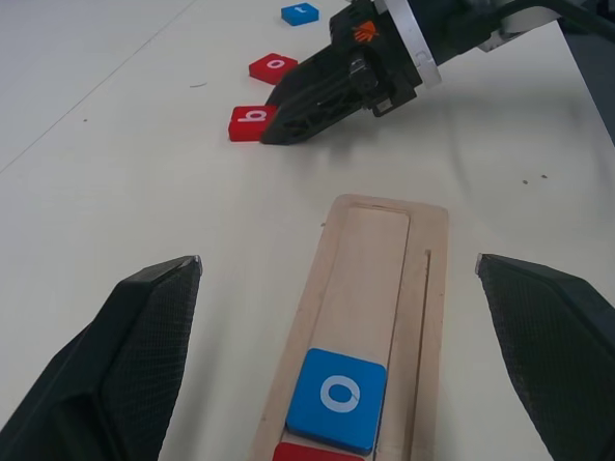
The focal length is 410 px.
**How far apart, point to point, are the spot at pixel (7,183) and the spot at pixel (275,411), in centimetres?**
About 23.7 centimetres

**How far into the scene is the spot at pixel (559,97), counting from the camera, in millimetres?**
About 298 millimetres

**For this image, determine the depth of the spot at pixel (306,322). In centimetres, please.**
About 17.1 centimetres

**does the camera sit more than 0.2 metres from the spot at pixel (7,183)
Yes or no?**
Yes

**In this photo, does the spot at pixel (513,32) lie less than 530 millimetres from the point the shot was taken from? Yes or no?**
Yes

